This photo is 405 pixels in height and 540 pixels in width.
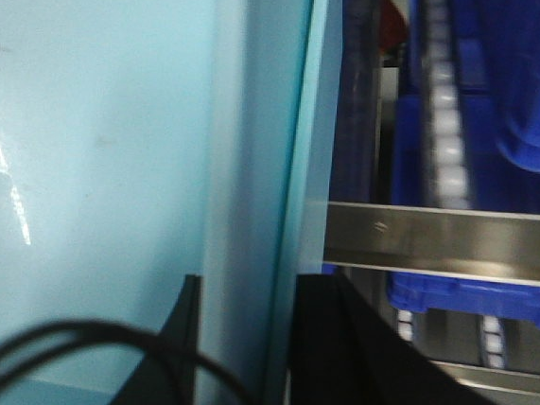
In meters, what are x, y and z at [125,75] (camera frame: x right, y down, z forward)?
(-0.054, -0.048, 0.173)

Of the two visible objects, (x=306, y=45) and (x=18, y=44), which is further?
(x=18, y=44)

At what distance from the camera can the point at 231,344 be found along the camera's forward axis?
0.090m

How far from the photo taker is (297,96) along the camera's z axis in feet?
0.370

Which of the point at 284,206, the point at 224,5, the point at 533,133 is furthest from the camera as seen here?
the point at 533,133

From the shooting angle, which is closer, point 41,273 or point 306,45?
point 306,45

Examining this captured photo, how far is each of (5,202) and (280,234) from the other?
13.6cm

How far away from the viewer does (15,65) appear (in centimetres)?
18.4

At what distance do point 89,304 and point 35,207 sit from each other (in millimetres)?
45

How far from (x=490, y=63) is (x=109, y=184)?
0.403 meters

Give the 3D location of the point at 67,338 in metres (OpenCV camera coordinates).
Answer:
(-0.079, 0.053, 0.185)

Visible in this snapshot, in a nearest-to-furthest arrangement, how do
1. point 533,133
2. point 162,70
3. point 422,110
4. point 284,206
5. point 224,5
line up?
point 224,5, point 284,206, point 162,70, point 533,133, point 422,110

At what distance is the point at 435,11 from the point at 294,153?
51.9cm

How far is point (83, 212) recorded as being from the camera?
0.597 ft

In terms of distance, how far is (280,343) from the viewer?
9.7cm

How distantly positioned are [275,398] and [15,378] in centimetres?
14.6

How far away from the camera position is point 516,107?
0.367 metres

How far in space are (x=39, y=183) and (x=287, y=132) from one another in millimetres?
125

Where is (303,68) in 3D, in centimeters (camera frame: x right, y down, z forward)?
(0.8, -3.3, 11.5)

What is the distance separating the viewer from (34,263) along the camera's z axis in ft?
0.595

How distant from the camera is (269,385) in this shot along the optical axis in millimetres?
96

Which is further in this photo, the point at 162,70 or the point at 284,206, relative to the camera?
the point at 162,70

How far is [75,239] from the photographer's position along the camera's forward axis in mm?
182
